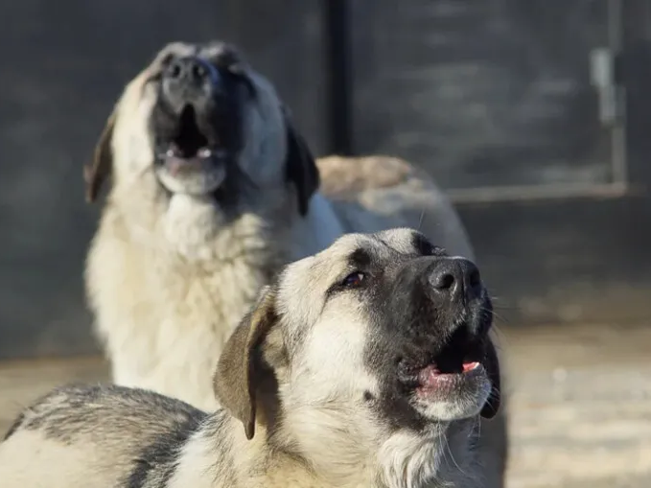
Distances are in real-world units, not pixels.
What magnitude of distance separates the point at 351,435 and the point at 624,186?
7813 millimetres

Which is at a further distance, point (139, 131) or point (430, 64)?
point (430, 64)

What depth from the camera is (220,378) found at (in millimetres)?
3714

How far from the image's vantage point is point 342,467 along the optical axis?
3.57 m

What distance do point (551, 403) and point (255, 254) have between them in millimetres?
3587

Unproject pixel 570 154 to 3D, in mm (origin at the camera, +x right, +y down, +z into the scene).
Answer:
(2101, -764, 10948)

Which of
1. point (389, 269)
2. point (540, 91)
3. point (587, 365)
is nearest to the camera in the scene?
point (389, 269)

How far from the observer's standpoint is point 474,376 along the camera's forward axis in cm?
341

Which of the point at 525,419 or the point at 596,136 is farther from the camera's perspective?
the point at 596,136

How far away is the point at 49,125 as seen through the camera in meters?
10.2

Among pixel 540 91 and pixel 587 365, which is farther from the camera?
pixel 540 91

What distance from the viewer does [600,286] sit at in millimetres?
10850

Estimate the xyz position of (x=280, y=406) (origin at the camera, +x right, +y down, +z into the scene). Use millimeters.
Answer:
(-131, 474, 3705)

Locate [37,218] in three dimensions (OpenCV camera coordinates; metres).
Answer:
(-2.32, -0.21, 10.26)

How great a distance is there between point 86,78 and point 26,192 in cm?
104

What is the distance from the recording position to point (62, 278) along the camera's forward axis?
33.8ft

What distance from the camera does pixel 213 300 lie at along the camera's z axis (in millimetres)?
5271

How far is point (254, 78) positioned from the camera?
224 inches

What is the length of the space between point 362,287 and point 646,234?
302 inches

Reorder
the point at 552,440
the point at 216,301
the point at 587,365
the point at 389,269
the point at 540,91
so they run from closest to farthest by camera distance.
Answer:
1. the point at 389,269
2. the point at 216,301
3. the point at 552,440
4. the point at 587,365
5. the point at 540,91

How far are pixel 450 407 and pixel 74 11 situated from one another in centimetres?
753

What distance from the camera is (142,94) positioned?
554 centimetres

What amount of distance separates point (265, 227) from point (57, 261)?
17.2ft
